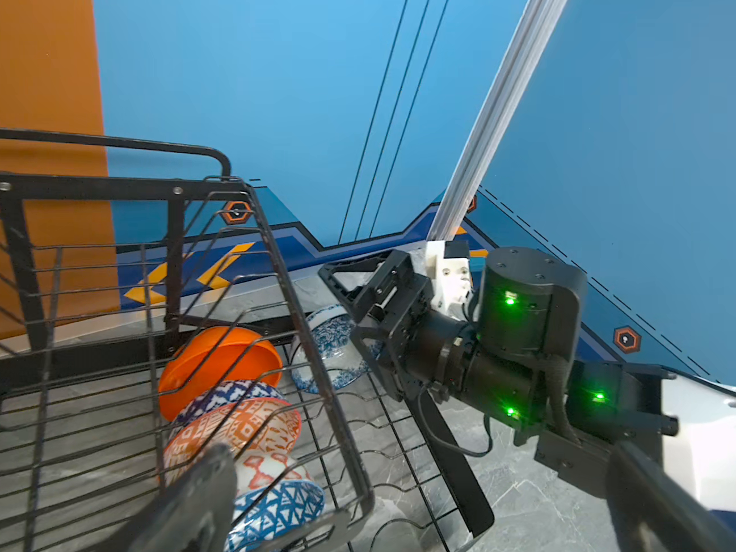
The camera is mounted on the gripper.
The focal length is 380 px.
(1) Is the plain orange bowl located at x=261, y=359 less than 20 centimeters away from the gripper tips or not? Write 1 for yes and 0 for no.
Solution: 0
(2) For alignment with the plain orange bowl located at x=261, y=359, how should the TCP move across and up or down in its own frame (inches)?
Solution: To line the gripper up with the plain orange bowl located at x=261, y=359 in its own frame, it should move 6.5 inches to the left and 7.3 inches down.
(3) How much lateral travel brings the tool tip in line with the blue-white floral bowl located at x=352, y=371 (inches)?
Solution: Roughly 3.5 inches to the left for the blue-white floral bowl located at x=352, y=371.
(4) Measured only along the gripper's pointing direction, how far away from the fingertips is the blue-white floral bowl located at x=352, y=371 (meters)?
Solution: About 0.323 meters, forward only.
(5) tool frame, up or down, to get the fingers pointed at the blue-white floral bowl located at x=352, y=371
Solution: In gripper coordinates, pointing straight at the blue-white floral bowl located at x=352, y=371 requires the gripper to move down.
